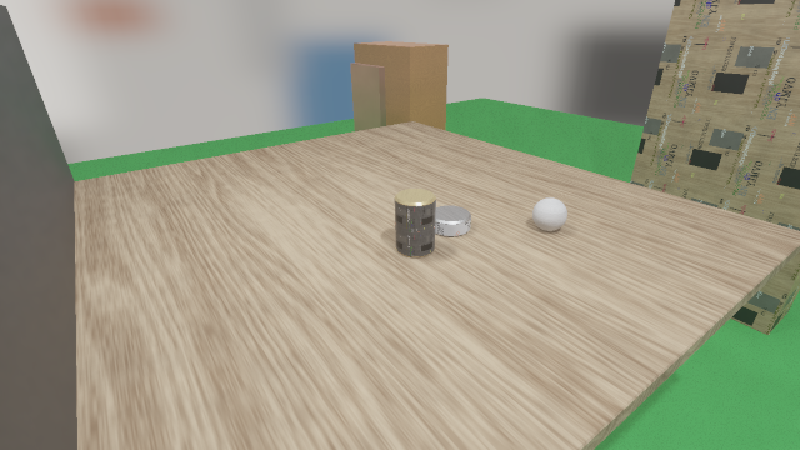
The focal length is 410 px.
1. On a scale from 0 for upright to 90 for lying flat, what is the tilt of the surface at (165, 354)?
about 90 degrees
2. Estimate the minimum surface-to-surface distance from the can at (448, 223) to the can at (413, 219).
about 32 millimeters
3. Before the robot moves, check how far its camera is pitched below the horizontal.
about 27 degrees
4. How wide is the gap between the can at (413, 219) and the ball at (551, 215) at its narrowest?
about 213 millimeters
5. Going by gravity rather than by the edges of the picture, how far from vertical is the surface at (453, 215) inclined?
about 89 degrees
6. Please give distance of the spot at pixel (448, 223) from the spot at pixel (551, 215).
about 201 millimeters
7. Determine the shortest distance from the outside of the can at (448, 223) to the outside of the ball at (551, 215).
about 123 millimeters
